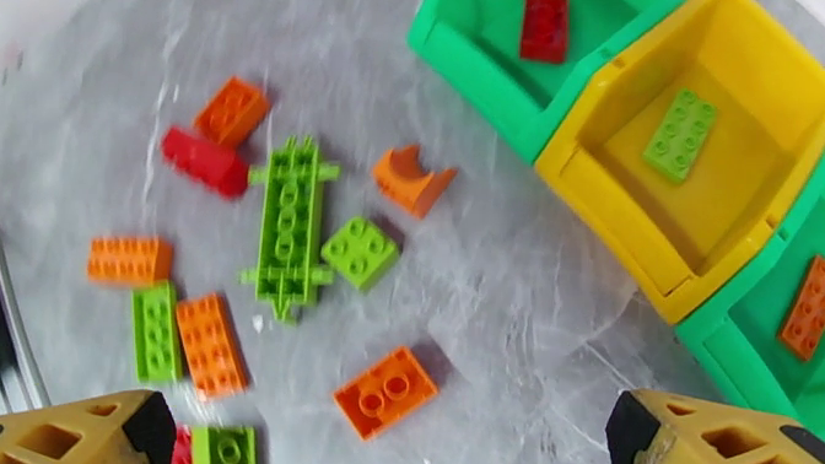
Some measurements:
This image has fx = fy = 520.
1. If the lime green lego at (678, 139)'s image x-coordinate (increasing rightward) were mistakenly reported using the orange brick at (211, 346)'s, would the value be too large or too small?
too small
2. From the camera's viewpoint, should the lime green lego at (678, 139) be moved right or left to close the sideways gap to the orange brick at (211, 346)?
left
